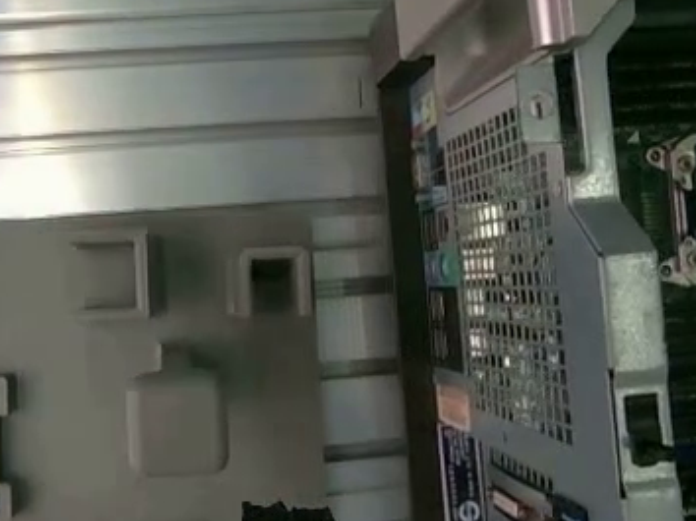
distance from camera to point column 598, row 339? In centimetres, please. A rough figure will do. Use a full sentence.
From where the picture was taken, point column 598, row 339 is about 23 cm away.
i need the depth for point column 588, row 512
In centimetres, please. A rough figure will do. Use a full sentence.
From where the picture was taken, point column 588, row 512 is about 24 cm away.
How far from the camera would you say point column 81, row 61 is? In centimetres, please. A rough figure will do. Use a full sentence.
Relative to the camera, point column 81, row 61 sits at a depth of 36 cm.
